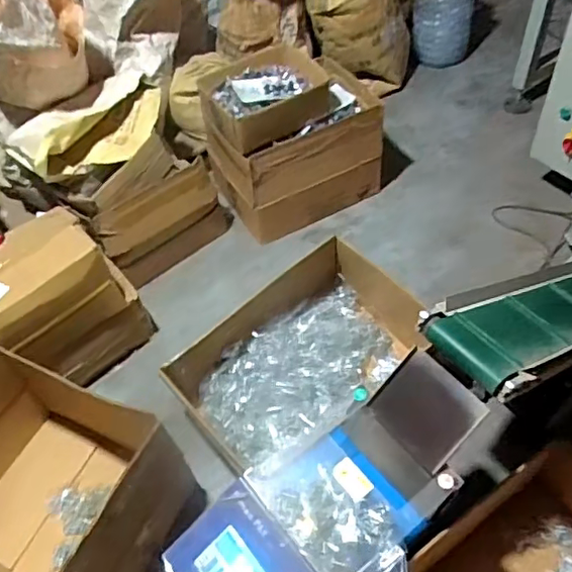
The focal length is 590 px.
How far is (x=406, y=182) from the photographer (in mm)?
1971

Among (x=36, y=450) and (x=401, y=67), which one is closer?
(x=36, y=450)

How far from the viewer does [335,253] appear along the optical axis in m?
1.475

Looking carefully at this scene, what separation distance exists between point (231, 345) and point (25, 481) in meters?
0.611

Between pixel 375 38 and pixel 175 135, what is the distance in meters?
0.740

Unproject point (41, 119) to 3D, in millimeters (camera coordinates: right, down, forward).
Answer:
(-638, -435, 1533)

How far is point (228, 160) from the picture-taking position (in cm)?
165.8

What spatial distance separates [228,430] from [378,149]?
37.01 inches

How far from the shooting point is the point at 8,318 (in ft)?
4.237

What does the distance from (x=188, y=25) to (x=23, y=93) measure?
0.612 meters

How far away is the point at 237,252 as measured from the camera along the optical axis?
5.889ft

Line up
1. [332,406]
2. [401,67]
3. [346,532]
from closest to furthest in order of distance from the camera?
[346,532] < [332,406] < [401,67]

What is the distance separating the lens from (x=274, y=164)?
1.630 meters

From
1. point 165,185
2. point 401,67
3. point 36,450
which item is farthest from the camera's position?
point 401,67

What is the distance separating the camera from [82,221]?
1468 mm

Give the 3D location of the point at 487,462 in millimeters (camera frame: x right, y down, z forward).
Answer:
(453, 396, 1318)

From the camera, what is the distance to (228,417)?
134.7cm

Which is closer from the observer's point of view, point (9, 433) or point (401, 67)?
point (9, 433)

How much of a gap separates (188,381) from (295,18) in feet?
3.807

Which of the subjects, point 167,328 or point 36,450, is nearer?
point 36,450

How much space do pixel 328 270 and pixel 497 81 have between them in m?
1.098

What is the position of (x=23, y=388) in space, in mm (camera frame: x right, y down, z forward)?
(-622, 243, 1392)

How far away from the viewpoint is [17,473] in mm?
1438
